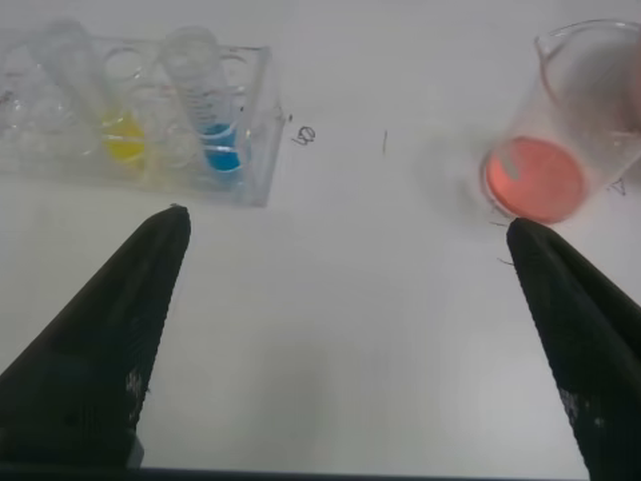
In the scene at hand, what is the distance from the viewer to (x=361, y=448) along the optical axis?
0.25 metres

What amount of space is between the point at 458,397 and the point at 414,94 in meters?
0.23

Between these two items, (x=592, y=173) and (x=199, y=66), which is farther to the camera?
(x=592, y=173)

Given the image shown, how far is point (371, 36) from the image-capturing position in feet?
1.26

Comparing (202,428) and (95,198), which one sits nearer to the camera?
(202,428)

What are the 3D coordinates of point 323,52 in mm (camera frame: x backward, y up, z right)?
(-378, 163, 3)

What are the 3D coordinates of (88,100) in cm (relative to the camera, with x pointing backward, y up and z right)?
(-25.6, 8.3, -13.9)

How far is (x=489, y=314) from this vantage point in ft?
0.92

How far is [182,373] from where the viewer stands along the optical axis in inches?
10.68

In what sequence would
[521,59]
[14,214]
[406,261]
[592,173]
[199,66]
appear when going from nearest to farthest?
[199,66], [592,173], [406,261], [14,214], [521,59]

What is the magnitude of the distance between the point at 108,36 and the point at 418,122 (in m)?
0.29

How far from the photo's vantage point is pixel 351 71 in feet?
1.21

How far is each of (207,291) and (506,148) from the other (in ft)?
0.75

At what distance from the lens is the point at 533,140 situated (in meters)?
0.27

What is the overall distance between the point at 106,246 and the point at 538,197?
30.3 cm

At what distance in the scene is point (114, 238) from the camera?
0.31 metres

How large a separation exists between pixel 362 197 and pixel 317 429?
161 mm

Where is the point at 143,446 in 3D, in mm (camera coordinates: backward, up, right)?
(-255, -124, -106)

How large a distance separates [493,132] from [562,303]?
277mm

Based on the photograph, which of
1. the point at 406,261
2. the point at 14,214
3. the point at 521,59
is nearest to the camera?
the point at 406,261

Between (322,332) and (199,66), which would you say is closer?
(199,66)

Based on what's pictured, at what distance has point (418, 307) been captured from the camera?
0.934 ft

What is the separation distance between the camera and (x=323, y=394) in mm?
264
